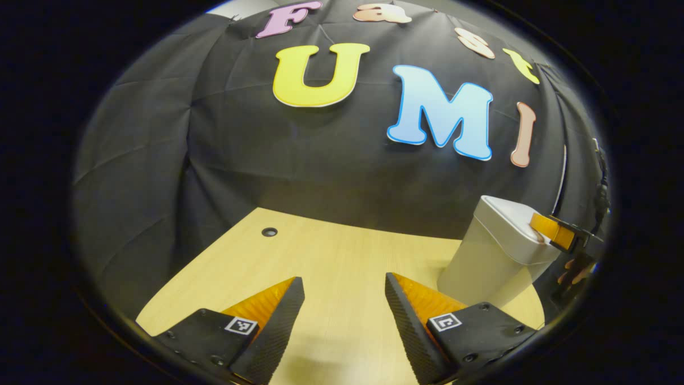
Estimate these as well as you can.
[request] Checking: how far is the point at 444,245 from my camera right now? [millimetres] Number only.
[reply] 632
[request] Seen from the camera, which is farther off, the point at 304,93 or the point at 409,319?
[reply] point at 304,93
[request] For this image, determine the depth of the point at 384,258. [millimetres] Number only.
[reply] 555
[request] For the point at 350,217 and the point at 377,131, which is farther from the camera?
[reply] point at 350,217
